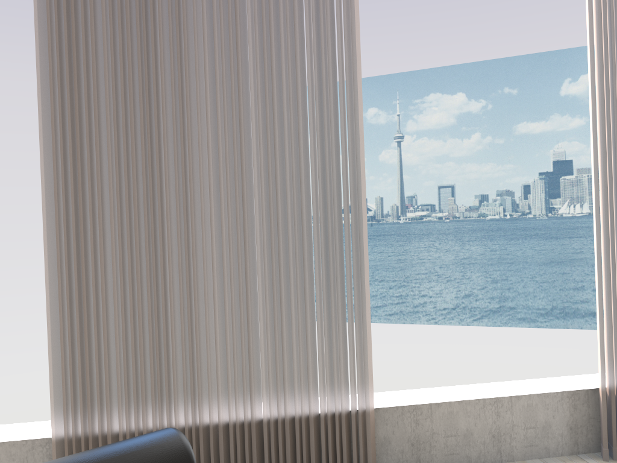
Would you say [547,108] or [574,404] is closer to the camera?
[574,404]

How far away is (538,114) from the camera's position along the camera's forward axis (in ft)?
93.5

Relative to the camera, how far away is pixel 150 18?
6.02 ft

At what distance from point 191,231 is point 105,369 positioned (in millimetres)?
549

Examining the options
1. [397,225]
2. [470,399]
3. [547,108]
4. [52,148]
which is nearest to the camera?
[52,148]

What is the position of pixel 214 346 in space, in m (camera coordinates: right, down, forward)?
(-0.33, 0.41, 1.90)

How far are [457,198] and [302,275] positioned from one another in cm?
2948

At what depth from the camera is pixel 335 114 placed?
1.96 metres

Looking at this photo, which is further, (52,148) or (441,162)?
(441,162)

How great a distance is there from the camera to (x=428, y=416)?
2066mm

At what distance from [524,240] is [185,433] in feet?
97.1

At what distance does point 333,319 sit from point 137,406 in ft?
2.43

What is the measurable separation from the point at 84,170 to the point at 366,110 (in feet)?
102

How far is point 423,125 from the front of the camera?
3073 centimetres

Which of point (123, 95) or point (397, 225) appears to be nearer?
point (123, 95)

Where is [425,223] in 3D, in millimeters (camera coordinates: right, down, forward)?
(6725, -434, 30819)

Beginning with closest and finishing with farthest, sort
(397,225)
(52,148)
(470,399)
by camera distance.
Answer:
(52,148) → (470,399) → (397,225)

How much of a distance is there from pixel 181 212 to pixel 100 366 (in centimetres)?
59

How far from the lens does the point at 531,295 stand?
28.8m

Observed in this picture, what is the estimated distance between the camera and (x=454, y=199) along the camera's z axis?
3019 centimetres

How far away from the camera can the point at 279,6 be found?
1904 mm

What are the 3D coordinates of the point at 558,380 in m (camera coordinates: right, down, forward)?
(1.07, 0.64, 2.29)

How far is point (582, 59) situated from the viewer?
27659 millimetres
